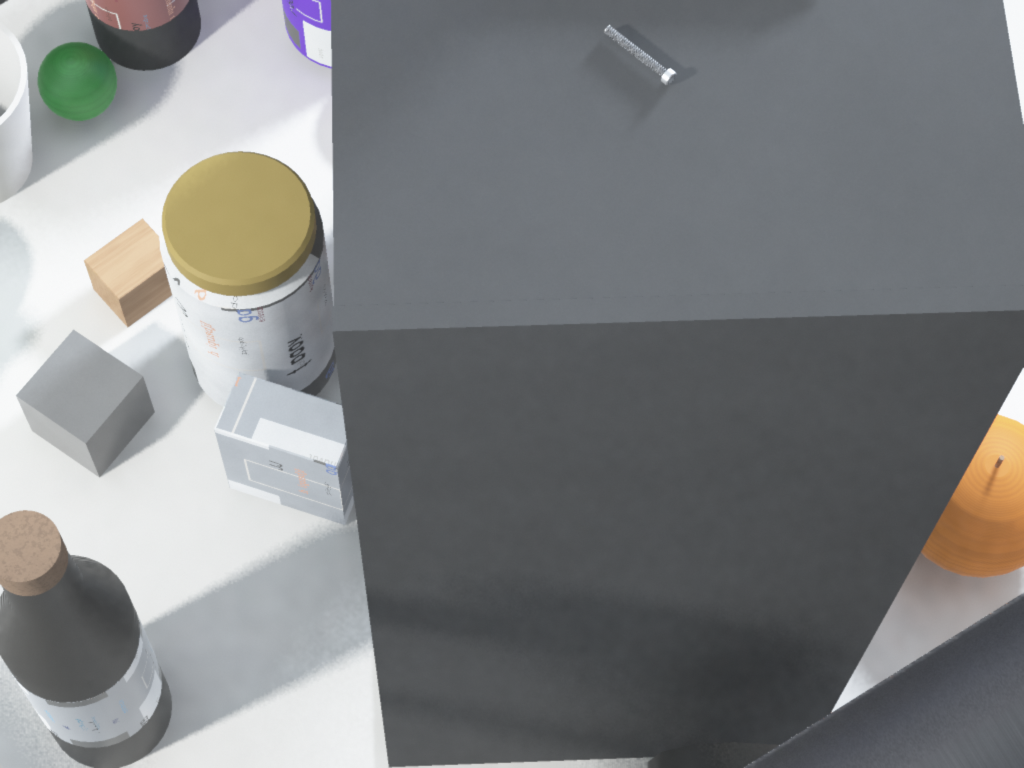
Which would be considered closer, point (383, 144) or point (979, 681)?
point (979, 681)

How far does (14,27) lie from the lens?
48.06 inches

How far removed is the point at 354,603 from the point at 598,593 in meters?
0.283

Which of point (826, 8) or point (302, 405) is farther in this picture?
point (302, 405)

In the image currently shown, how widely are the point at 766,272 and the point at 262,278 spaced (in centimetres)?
41.6

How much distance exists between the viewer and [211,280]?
0.989m

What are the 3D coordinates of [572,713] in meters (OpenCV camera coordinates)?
(0.027, 0.149, 0.976)

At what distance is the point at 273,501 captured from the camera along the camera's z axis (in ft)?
3.620

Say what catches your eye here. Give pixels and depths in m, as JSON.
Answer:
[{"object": "ball", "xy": [77, 81], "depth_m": 1.161}, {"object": "box", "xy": [286, 448], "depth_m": 1.034}]

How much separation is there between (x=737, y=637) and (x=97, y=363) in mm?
380

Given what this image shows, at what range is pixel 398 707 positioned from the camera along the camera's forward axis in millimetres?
955

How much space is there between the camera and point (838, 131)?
0.638 m

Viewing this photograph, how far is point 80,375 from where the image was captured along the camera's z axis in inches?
42.64

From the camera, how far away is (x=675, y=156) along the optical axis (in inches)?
24.95

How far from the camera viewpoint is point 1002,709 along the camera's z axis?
50.0cm

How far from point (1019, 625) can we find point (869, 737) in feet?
0.146

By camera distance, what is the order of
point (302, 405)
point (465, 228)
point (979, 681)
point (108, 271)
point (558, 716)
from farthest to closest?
point (108, 271) → point (302, 405) → point (558, 716) → point (465, 228) → point (979, 681)

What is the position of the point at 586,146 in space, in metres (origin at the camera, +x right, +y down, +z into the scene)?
(0.022, -0.070, 0.635)
